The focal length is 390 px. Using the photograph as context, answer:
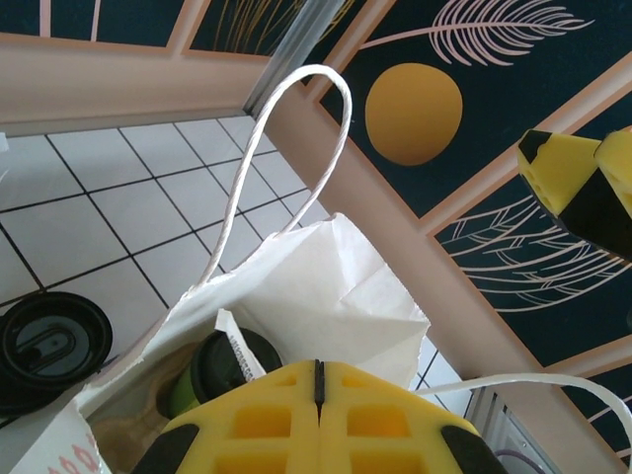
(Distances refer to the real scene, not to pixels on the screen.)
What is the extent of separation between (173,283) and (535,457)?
2.382 ft

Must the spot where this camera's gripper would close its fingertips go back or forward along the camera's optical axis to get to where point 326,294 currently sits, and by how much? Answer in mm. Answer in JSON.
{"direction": "forward", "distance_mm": 225}

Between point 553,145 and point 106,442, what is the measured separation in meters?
0.426

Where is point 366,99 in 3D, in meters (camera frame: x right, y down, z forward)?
(0.099, -0.263, 0.733)

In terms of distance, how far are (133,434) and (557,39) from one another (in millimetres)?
724

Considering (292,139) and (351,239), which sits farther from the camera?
(292,139)

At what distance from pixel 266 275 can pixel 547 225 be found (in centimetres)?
51.8

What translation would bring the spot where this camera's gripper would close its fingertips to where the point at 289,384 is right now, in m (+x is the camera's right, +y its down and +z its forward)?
(-0.006, -0.004, -0.014)

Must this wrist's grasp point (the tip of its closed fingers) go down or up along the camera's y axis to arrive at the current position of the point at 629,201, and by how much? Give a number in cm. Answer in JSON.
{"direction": "up", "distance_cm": 5.2}

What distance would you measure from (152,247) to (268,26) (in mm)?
444

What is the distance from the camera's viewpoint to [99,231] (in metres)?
0.468

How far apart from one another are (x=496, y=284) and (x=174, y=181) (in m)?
0.580

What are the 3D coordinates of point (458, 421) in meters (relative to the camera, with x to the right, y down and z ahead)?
(0.024, 0.031, 0.065)

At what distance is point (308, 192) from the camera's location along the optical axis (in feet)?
2.556

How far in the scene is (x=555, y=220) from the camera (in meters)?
0.283

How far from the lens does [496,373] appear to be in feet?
2.478

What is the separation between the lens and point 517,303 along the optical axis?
69.5 centimetres

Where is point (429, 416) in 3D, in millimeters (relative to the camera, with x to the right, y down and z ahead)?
(20, 30, 67)

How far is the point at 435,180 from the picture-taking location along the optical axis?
0.711 meters

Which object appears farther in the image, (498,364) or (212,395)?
(498,364)

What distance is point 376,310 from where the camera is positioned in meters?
0.298

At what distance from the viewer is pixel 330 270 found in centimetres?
30.9

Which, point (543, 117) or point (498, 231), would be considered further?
point (498, 231)

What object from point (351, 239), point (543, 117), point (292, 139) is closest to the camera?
point (351, 239)

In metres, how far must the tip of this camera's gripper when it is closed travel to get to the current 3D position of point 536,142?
0.245

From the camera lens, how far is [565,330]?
66.6cm

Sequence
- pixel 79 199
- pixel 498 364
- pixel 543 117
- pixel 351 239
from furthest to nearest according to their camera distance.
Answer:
1. pixel 498 364
2. pixel 543 117
3. pixel 79 199
4. pixel 351 239
